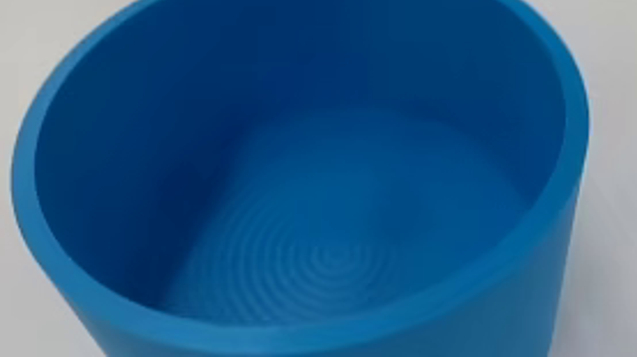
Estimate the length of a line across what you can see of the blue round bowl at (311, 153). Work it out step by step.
True size ≈ 15.6 cm
Edges: (17, 153), (582, 153)
Size in pixels = 582 - 17 = 565 px
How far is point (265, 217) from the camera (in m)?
0.290
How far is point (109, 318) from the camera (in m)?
0.157
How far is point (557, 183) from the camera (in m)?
0.180
